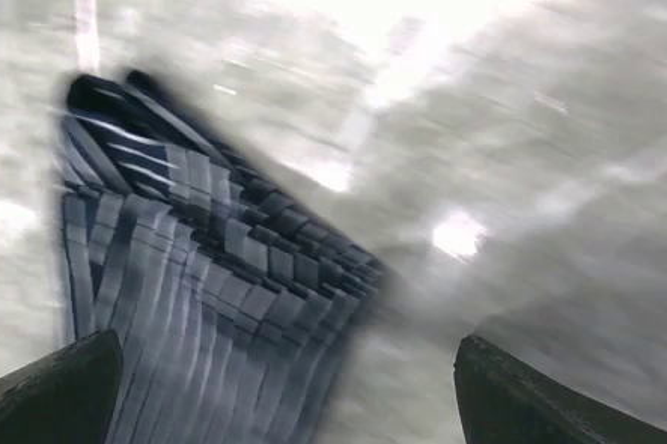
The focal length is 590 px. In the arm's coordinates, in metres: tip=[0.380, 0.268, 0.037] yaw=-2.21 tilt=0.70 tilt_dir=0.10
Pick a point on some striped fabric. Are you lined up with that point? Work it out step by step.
Striped fabric: at (231, 295)
Spot straight below the gripper: (321, 318)
Error right in the picture ≈ -0.029 m
Error up in the picture ≈ 0.002 m
Picture right, in the arm's axes = (cos(yaw), sin(yaw)) = (cos(-2.21), sin(-2.21)) = (-0.597, -0.803)
Picture up, in the arm's axes = (-sin(yaw), cos(yaw)) = (0.803, -0.597)
Move = error right × picture right + error up × picture up = -0.029 × (-0.597, -0.803) + 0.002 × (0.803, -0.597) = (0.019, 0.022) m
Target = tip + move = (0.380, 0.268) + (0.019, 0.022) = (0.399, 0.290) m
Distance to move = √(0.019² + 0.022²) = 0.029 m
Lined up (within 0.02 m)? 0.029 ≥ 0.02, so no
